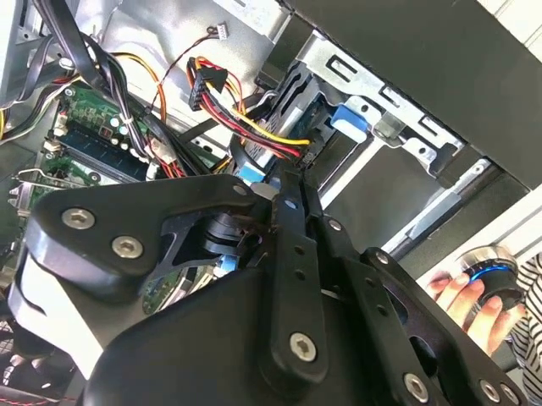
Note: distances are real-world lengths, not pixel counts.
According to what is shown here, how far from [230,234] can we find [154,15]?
237 mm

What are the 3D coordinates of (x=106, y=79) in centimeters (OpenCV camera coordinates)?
(-10.6, -7.9, 21.8)

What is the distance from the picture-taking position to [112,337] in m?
0.065

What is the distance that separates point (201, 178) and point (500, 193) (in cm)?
13.3

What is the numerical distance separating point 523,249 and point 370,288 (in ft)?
1.370

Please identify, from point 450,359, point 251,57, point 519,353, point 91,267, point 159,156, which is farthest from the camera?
point 519,353

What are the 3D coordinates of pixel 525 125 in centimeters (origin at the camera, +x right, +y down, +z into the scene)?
(10.4, -3.1, 13.4)

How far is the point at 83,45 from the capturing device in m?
0.171

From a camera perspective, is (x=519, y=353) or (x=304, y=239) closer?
(x=304, y=239)

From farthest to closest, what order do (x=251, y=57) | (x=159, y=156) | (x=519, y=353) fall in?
(x=519, y=353) → (x=251, y=57) → (x=159, y=156)

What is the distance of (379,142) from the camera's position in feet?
0.516

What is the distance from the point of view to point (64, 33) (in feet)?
0.540

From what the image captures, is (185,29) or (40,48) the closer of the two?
(40,48)

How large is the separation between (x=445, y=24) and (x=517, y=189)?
0.082 metres

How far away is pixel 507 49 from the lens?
121mm

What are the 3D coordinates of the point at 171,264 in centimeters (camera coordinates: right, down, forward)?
(-3.1, 2.0, 10.6)

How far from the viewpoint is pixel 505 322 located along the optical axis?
0.390 m

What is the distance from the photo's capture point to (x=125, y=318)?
69mm

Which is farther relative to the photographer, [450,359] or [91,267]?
[450,359]

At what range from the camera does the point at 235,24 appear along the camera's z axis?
0.270 metres

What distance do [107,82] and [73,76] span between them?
0.210ft

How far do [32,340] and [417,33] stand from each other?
0.401m

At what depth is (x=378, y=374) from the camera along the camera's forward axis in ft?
0.221
